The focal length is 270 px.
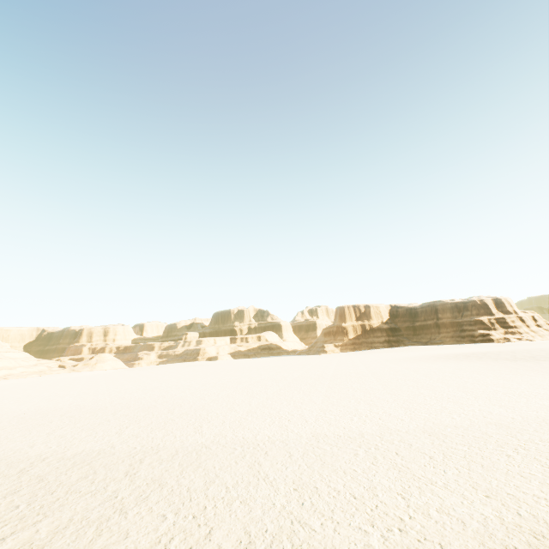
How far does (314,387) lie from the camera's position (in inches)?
811

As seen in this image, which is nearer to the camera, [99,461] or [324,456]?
[324,456]

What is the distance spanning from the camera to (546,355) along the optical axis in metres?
31.8

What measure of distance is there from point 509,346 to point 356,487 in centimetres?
6725

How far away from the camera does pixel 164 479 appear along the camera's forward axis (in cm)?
694

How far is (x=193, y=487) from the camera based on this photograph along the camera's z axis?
6426mm

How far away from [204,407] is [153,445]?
660 cm

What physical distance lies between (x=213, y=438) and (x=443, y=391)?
1295 centimetres

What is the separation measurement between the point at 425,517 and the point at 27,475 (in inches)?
406

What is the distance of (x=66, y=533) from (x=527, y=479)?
30.0 feet

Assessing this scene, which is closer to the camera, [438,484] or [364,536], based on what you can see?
[364,536]

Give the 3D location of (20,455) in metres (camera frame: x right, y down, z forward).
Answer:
(-8.95, 6.38, 9.66)

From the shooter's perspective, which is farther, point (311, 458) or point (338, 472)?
point (311, 458)

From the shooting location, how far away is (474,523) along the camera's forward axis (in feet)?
14.8

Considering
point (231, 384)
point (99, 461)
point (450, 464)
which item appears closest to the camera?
point (450, 464)

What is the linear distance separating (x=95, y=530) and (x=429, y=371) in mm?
27208

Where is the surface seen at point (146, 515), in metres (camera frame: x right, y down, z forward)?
(-2.54, 4.77, 5.45)

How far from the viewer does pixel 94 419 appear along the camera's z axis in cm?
1498

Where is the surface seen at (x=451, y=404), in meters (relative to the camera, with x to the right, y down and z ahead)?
(8.02, 5.88, 12.42)

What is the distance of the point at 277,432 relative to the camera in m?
10.1

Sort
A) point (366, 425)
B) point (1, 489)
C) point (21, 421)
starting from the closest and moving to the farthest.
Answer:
point (1, 489) → point (366, 425) → point (21, 421)

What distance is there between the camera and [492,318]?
75.6 m

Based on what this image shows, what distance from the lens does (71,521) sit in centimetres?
540
